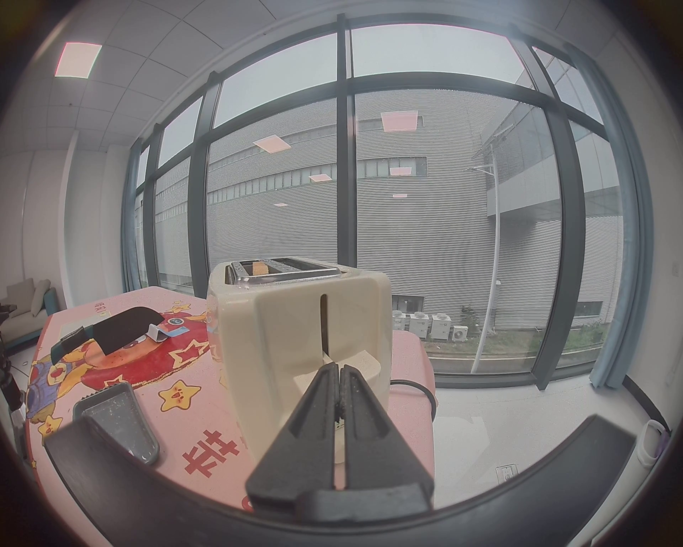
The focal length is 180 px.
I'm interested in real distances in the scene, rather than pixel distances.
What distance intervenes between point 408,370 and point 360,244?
2.943ft

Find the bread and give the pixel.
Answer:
(259, 267)

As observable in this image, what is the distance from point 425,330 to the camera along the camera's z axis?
1.07 metres

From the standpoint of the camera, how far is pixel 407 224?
99.4 cm

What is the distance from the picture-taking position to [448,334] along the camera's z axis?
1.03 meters

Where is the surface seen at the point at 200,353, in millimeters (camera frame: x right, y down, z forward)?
(-251, 143, 264)

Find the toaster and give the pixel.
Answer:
(285,335)

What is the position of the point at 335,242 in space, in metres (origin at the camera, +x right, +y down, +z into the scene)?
(-0.036, -0.192, 1.152)

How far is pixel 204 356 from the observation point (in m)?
0.26

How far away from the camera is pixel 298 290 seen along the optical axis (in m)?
0.09

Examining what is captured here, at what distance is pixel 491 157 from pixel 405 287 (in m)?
0.92

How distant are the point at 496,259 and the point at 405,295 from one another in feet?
1.91

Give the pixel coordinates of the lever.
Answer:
(355, 365)

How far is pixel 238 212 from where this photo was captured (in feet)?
4.51

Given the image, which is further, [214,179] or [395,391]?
[214,179]

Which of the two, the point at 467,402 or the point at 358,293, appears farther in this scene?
the point at 467,402

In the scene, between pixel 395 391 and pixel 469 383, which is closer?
pixel 395 391

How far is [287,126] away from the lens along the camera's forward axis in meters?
1.12

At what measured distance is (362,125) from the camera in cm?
95.4

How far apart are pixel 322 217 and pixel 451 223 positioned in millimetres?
770
